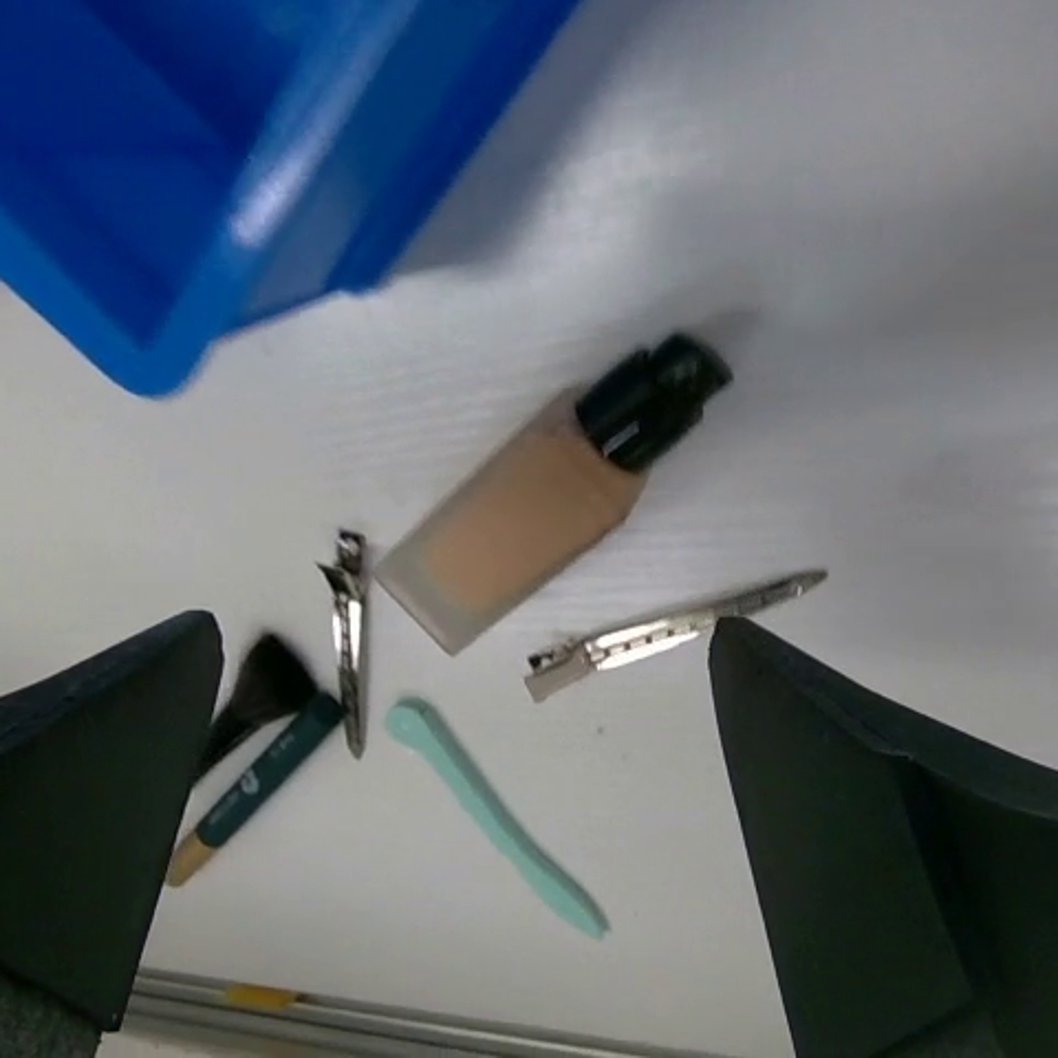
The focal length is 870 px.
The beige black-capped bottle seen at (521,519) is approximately 3.0 centimetres in width.
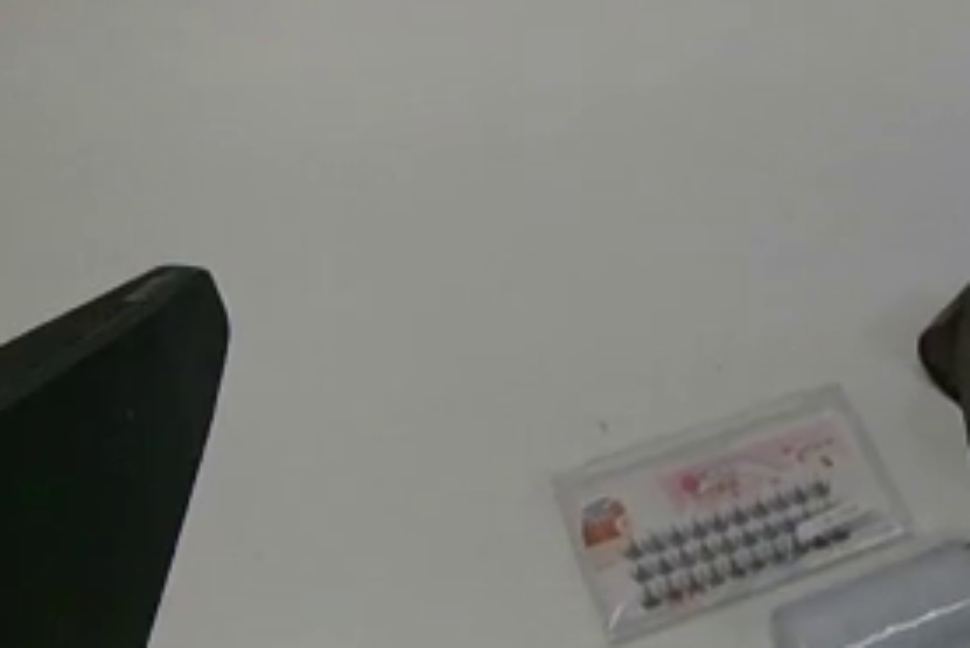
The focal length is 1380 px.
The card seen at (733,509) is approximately 6.4 centimetres in width.
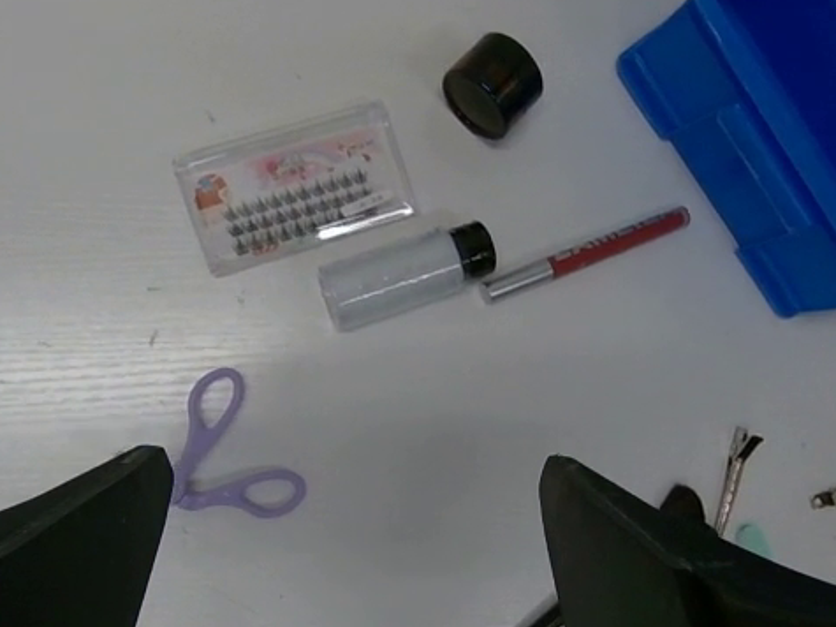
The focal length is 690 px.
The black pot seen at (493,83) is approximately 5.0 centimetres in width.
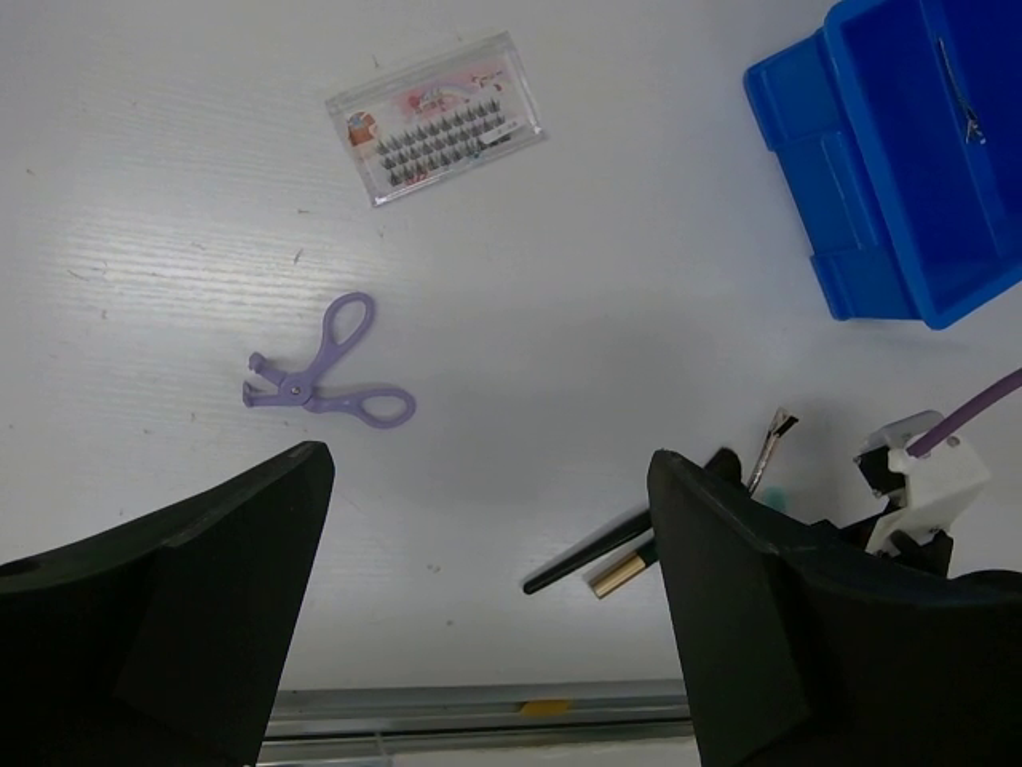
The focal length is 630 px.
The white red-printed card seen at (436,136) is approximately 6.5 centimetres in width.
